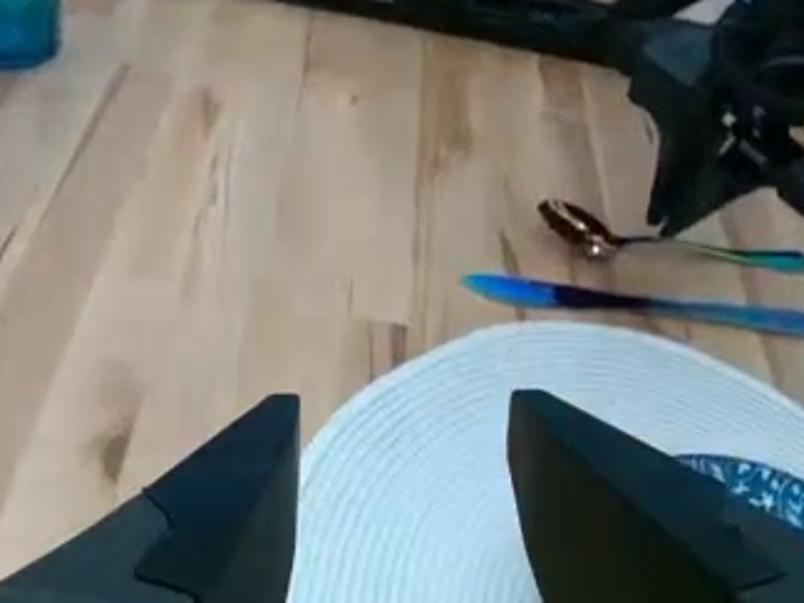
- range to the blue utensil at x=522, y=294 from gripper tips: 391 millimetres
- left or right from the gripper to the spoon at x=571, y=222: Right
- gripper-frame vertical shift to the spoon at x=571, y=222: Down by 82 millimetres
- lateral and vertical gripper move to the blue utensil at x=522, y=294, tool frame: Right by 99 millimetres, down by 111 millimetres
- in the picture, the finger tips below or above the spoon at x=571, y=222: Below
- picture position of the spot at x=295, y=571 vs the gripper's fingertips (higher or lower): Lower
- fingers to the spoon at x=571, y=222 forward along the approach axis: 419 millimetres
